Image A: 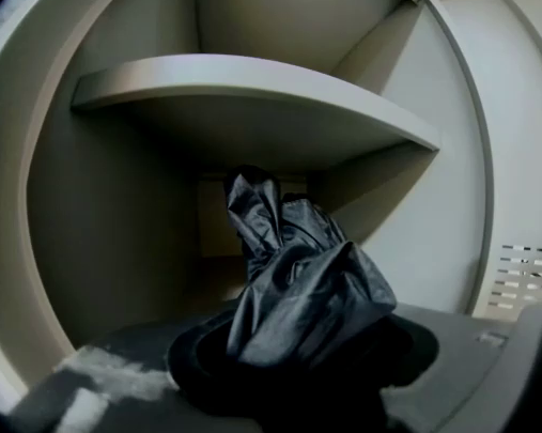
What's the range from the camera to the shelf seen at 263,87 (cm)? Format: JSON {"value_cm": 8.0}
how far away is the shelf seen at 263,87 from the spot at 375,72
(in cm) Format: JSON {"value_cm": 23.8}
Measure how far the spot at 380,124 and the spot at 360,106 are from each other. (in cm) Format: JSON {"value_cm": 2.9}
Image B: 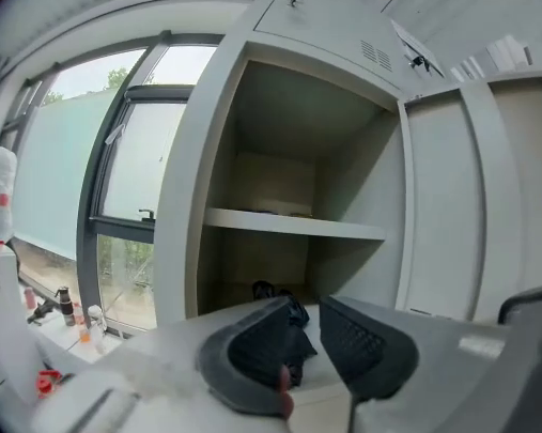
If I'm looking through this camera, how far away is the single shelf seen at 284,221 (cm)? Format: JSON {"value_cm": 20.2}
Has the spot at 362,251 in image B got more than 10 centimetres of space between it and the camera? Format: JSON {"value": true}
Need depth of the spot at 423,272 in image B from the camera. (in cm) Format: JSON {"value_cm": 14.4}
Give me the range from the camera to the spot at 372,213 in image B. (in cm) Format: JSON {"value_cm": 25.4}
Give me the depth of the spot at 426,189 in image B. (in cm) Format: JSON {"value_cm": 15.1}
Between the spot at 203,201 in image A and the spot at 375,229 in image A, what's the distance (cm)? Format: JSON {"value_cm": 35.6}
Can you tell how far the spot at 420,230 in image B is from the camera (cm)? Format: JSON {"value_cm": 15.5}
